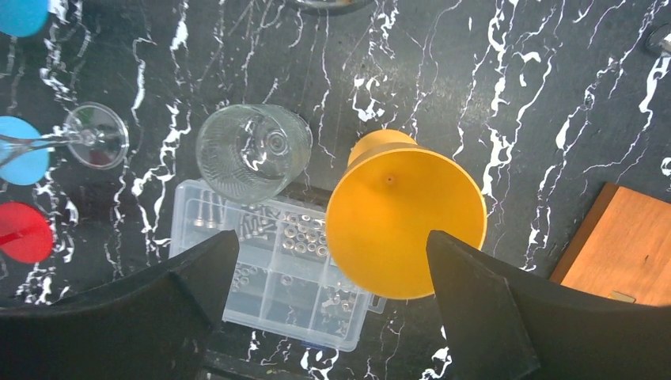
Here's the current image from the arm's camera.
Range to the surface at <491, 322>? Reply in plain English.
=> Approximately 0.088 m.
In the actual world, the surface at <256, 71> is how far from the surface at <421, 108>? Reply in plain English.
=> Roughly 0.159 m.
Is the surface at <310, 357> more distant from the camera than 0.3 m?
=> Yes
Is the surface at <421, 108> more distant from the camera than 0.8 m?
=> No
What's the distance to the surface at <88, 184> from the camera position? Reply in plain English.
=> 0.371 m, roughly.
Does the surface at <492, 92> fall at a range of less than 0.1 m from the camera?
=> No
Find the distance between the surface at <85, 140> and the camera. Reply in plain English.
=> Its depth is about 0.356 m.
